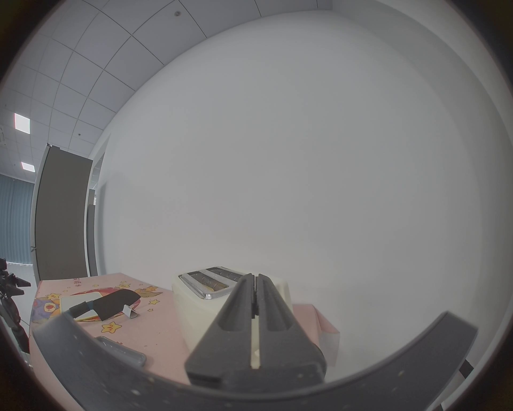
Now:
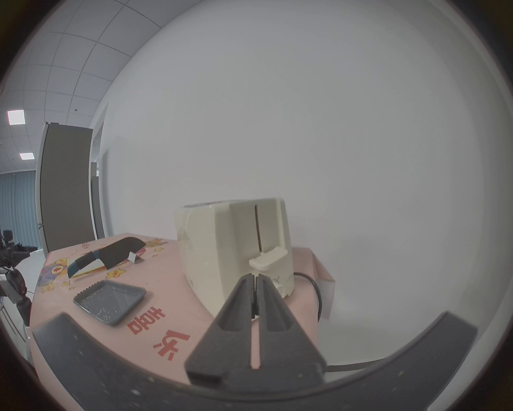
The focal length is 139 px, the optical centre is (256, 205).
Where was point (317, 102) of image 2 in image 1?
[314, 154]
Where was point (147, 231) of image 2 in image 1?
[142, 276]
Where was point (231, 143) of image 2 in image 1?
[228, 197]
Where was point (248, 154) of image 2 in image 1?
[246, 210]
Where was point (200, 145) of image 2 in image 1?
[197, 197]
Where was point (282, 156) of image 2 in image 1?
[280, 213]
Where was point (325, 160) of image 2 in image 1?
[324, 216]
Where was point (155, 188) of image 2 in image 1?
[150, 234]
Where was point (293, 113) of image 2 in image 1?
[290, 167]
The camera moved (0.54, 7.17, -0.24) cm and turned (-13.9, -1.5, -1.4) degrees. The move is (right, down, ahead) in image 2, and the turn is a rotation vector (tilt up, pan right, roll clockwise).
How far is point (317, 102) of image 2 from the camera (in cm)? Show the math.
Same point in image 1: (314, 154)
Lens distortion: too large to triangulate
Estimated depth: about 33.1 cm
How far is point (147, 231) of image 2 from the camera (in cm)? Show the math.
Same point in image 1: (142, 276)
Lens distortion: too large to triangulate
Estimated depth: about 65.5 cm
